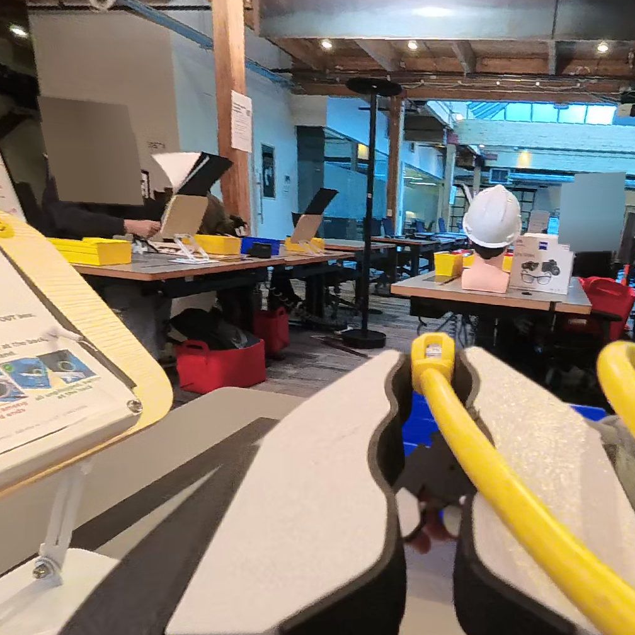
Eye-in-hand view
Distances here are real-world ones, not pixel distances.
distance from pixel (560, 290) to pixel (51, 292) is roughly one thousand eight hundred eighty-nine millimetres
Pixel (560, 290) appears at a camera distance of one thousand nine hundred forty-three millimetres.
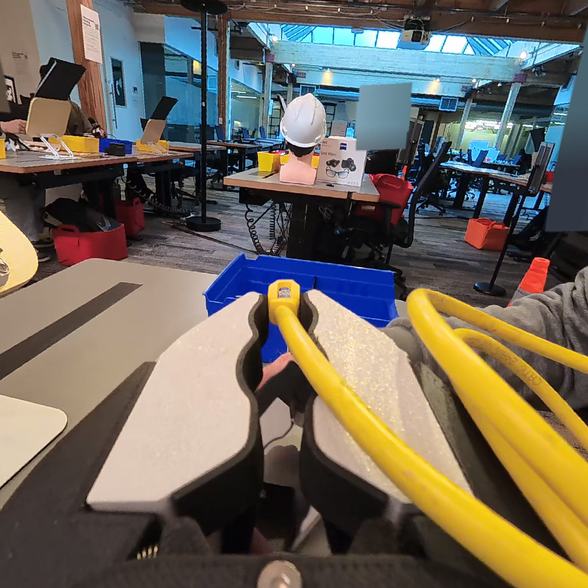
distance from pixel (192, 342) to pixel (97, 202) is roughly three thousand five hundred ninety-six millimetres
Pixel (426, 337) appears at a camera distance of eighty-one millimetres.
